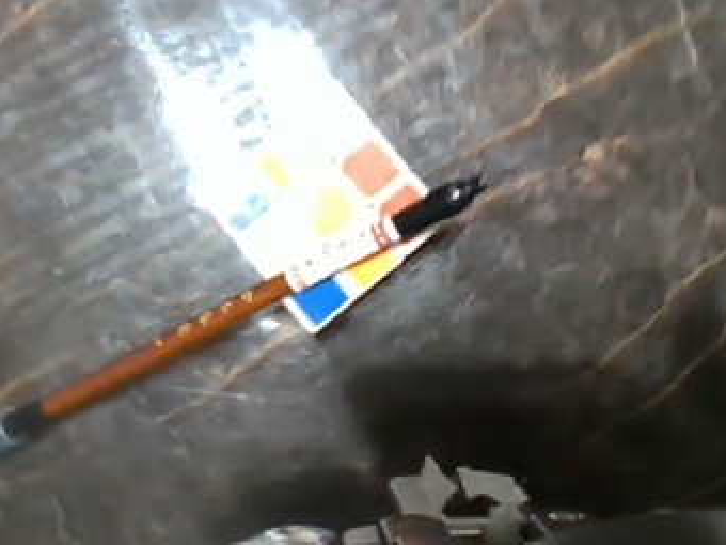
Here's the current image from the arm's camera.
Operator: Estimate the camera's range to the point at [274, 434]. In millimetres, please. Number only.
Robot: 347
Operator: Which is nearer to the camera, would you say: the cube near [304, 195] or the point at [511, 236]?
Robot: cube near [304, 195]
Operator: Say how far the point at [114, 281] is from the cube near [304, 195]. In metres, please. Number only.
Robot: 0.092
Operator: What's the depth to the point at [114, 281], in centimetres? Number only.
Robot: 34.2
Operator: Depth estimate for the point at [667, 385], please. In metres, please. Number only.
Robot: 0.357
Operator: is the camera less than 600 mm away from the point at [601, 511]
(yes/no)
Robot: yes
